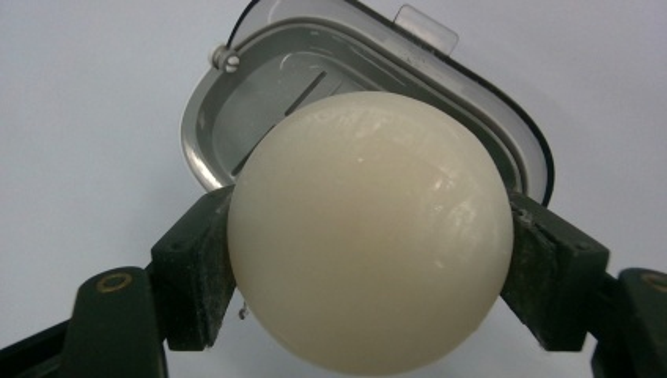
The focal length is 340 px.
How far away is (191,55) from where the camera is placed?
189 mm

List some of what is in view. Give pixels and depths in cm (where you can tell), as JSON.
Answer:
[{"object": "cream-white ball", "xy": [370, 232], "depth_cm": 7.1}, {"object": "small oval metal tin", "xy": [236, 101]}]

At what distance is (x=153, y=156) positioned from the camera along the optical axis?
185 mm

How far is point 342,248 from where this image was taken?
0.072 m

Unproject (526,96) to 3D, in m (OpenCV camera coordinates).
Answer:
(0.089, -0.042, 0.156)

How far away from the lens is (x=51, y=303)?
0.186 metres

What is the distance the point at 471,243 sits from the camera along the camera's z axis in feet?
0.233

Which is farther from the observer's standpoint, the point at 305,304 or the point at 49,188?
the point at 49,188

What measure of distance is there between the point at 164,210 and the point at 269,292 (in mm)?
127

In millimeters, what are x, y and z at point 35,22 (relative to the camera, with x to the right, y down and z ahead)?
(-184, -102, 210)

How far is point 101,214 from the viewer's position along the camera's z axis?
187 mm

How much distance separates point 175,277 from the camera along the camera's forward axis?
0.066 meters

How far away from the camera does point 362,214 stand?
0.233ft

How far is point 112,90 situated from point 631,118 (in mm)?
262

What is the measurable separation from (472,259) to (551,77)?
0.128 m

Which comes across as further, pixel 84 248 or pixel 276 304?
pixel 84 248
